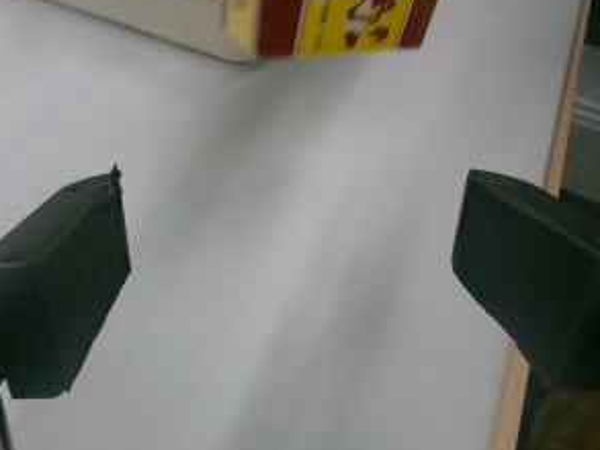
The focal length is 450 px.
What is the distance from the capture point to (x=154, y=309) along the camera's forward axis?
18.5cm

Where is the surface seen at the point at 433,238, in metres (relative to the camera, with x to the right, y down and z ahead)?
(0.061, 0.006, 0.210)

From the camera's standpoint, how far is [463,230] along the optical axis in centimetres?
10.4

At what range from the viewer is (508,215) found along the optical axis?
91 mm

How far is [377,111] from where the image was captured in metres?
0.246

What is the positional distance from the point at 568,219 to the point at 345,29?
4.05 inches

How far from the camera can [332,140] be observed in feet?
0.769

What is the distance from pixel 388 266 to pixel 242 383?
80mm

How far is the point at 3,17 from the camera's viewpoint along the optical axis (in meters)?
0.268

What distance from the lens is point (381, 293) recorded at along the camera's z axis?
0.196m

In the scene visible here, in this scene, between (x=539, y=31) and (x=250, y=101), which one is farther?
(x=539, y=31)

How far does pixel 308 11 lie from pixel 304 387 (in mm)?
136

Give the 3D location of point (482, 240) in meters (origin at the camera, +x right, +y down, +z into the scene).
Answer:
(0.039, 0.003, 0.098)

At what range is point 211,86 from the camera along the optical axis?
0.248 metres

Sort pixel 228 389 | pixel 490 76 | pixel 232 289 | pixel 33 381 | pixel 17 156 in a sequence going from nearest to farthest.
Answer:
1. pixel 33 381
2. pixel 228 389
3. pixel 232 289
4. pixel 17 156
5. pixel 490 76

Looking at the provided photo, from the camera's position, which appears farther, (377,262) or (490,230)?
(377,262)

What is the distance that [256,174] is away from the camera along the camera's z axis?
22.1cm

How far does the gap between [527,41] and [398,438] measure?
0.798ft

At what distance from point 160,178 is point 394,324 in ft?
0.422

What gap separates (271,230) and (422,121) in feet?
0.344

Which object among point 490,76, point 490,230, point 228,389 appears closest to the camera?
point 490,230

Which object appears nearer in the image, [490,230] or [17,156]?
[490,230]

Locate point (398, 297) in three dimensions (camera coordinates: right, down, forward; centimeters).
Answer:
(4.2, 3.1, 19.5)
